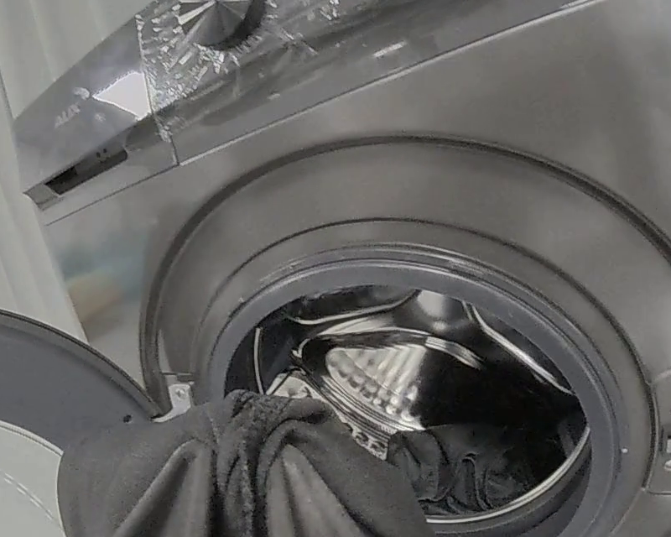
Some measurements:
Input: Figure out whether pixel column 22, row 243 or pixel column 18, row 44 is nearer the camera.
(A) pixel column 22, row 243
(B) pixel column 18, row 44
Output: (B)
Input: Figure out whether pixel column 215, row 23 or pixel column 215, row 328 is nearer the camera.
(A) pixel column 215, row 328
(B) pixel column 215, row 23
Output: (B)
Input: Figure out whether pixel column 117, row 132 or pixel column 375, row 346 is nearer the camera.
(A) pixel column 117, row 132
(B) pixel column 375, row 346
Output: (A)
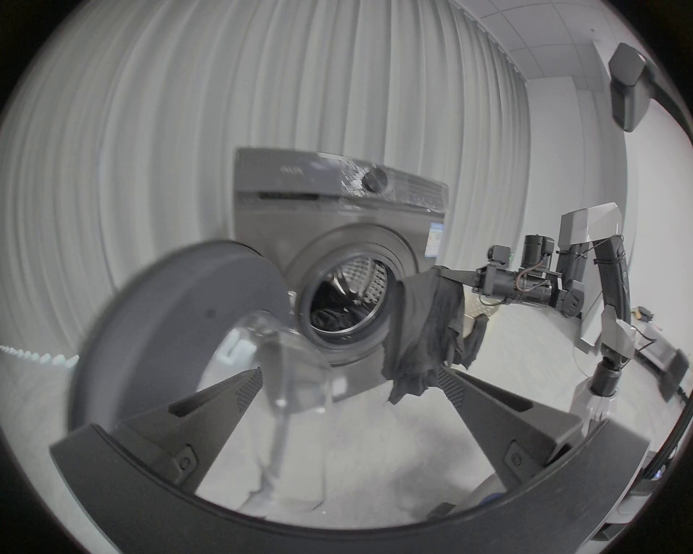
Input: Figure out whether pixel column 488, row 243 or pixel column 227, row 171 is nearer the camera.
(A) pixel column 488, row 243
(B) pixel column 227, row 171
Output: (B)
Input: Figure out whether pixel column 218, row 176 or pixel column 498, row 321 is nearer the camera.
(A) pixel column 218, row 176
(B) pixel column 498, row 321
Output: (A)
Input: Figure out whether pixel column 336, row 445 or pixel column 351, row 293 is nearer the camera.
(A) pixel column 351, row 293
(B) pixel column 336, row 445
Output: (B)
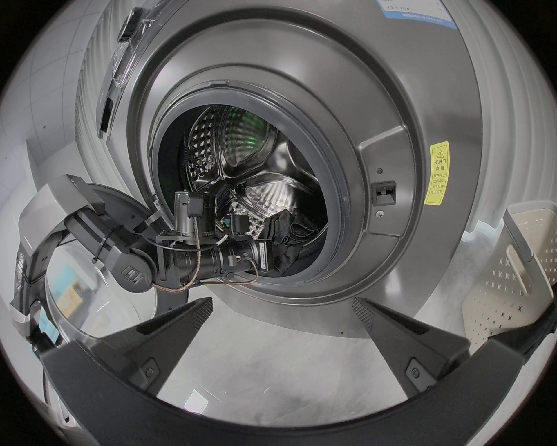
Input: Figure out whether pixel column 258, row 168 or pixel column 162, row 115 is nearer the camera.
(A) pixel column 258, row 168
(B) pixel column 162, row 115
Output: (B)
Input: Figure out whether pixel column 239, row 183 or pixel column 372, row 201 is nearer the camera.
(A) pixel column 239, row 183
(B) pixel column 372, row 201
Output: (B)
